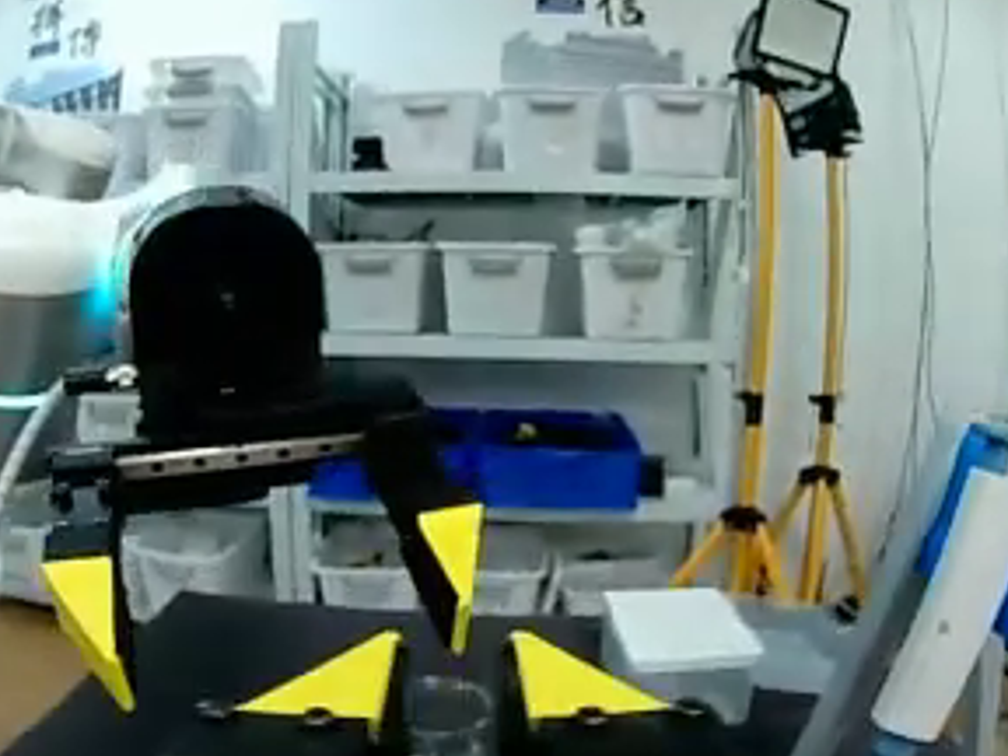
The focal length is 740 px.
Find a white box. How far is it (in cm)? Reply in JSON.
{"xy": [495, 281], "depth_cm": 183.1}
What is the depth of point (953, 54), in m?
2.103
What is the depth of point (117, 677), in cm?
15.4
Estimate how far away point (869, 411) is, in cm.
225.9
